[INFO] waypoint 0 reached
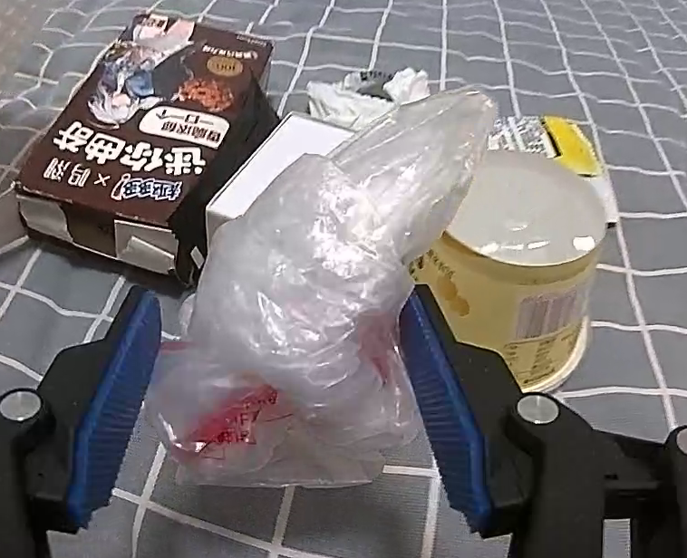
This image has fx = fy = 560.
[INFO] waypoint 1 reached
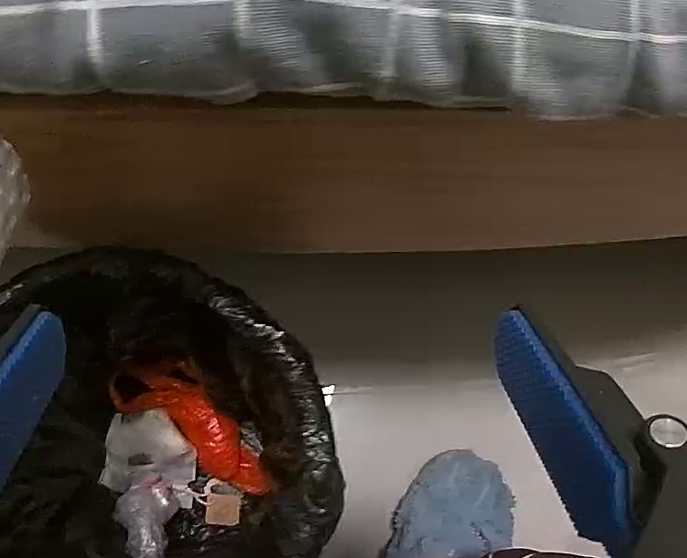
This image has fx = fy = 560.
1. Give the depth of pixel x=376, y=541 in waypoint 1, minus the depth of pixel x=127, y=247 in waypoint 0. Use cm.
32.8
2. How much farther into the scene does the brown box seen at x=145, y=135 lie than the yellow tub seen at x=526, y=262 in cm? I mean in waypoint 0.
7.3
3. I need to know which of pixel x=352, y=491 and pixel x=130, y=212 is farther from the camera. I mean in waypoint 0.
pixel x=130, y=212
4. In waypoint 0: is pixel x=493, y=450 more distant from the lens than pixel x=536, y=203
nope
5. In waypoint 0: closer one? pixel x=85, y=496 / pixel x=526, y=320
pixel x=85, y=496
